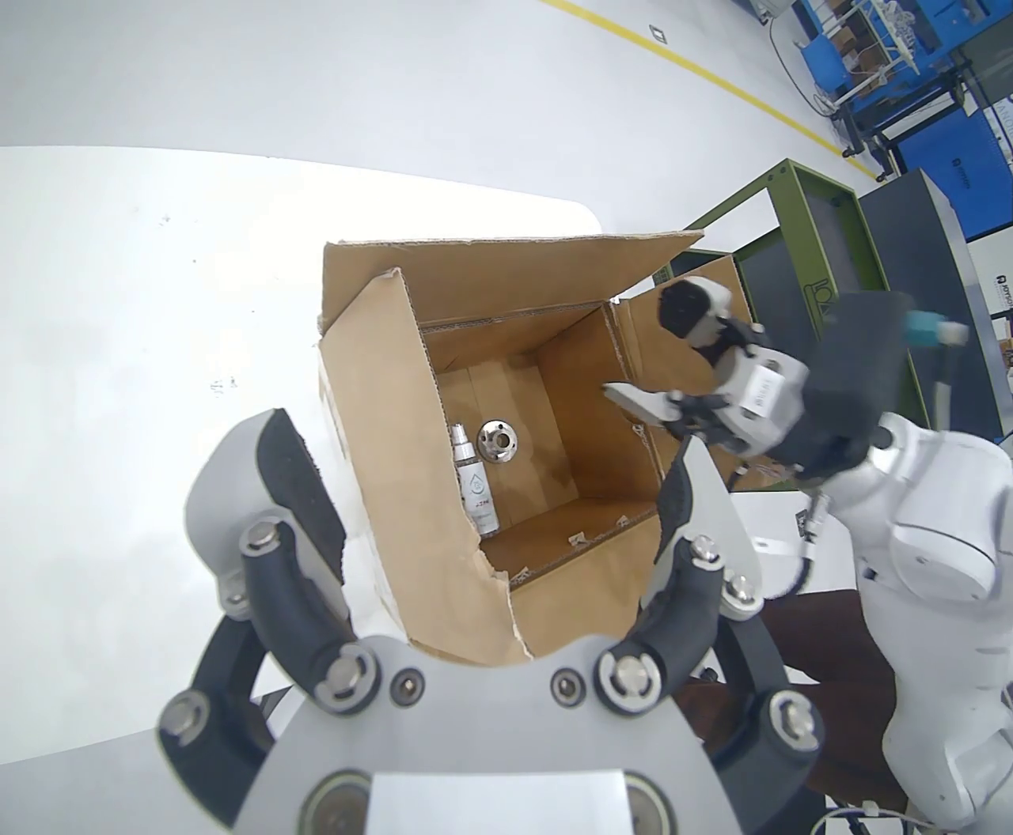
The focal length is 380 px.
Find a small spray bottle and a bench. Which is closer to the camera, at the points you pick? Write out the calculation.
Small spray bottle: pixel (476, 492), depth ≈ 45.4 cm
Bench: pixel (119, 316), depth ≈ 35.5 cm
Compare the depths: 35.5 < 45.4
Answer: bench
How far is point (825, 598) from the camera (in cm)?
77.4
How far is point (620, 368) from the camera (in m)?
0.43
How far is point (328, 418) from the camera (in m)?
0.42
